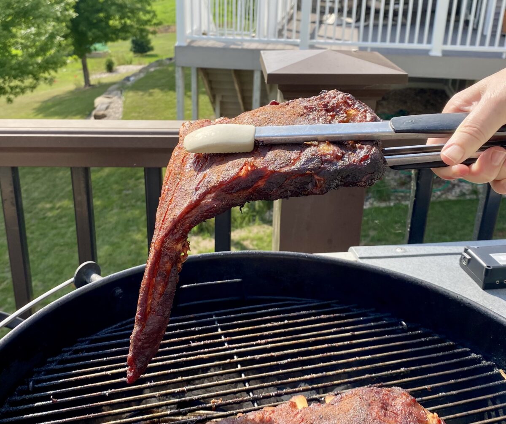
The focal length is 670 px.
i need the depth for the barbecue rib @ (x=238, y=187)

712 mm.

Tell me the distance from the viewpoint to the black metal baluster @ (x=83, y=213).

875 mm.

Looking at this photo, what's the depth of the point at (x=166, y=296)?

733 mm.

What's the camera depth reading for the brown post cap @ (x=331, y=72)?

841 mm.

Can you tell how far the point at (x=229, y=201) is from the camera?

718 mm.

